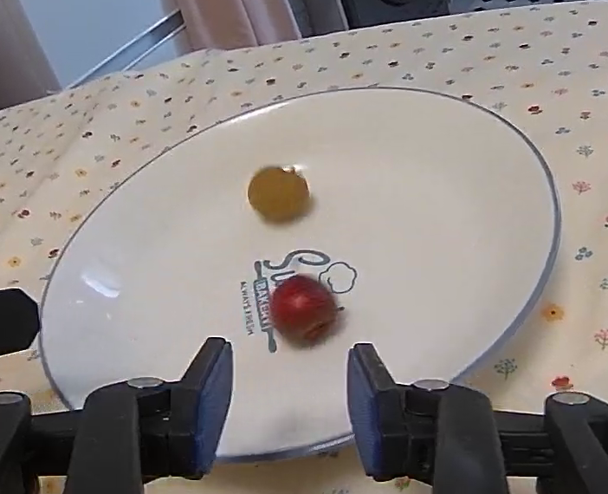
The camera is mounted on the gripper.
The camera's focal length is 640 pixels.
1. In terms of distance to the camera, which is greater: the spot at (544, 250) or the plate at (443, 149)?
the plate at (443, 149)
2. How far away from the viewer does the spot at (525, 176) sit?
~9.2 inches
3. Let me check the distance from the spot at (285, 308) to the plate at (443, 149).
~4.0 inches
